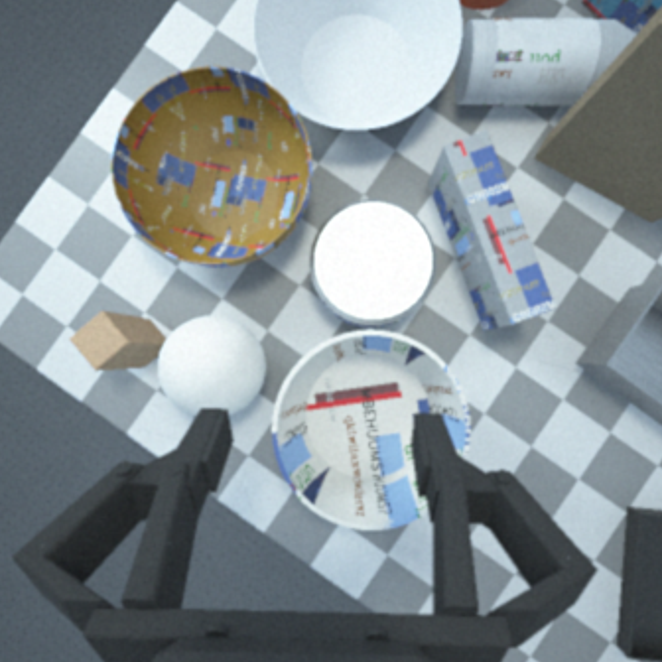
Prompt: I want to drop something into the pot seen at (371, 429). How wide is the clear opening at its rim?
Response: about 112 mm

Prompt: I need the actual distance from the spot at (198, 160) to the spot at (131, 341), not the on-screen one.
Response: about 145 mm

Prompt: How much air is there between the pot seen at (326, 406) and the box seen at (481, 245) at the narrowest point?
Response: about 47 mm

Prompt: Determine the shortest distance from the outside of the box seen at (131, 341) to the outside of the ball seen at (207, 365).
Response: about 12 mm

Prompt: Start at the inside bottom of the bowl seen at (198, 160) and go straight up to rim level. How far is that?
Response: about 47 mm

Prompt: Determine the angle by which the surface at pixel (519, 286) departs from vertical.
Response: about 90 degrees

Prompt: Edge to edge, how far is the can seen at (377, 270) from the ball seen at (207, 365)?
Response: about 50 mm

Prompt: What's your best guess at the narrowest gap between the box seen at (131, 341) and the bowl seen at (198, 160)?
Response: about 48 mm

